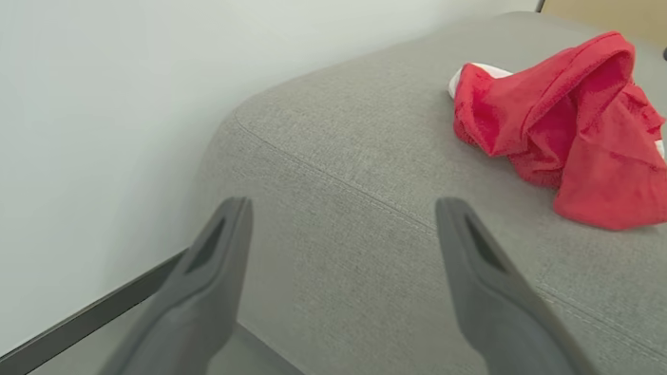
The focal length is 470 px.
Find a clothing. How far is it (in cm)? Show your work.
Position in the image: (562, 117)
Edges: (544, 60), (580, 221)
Apparent size = √((580 − 544)² + (221 − 60)²) = 165 px
Real size ≈ 12.7 cm
Depth = focal length × real size ÷ apparent size = 470 × 12.7 ÷ 165 = 36.2 cm
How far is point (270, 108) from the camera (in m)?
0.468
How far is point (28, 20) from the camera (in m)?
0.371
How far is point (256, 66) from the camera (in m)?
0.629
